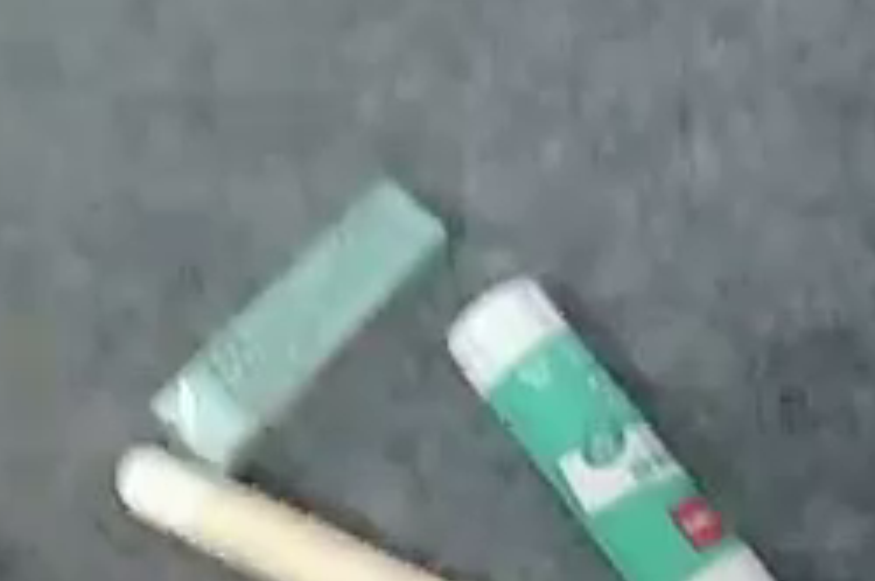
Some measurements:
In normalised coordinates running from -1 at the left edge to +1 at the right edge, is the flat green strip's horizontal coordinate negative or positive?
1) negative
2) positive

1

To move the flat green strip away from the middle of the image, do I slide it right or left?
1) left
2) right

1

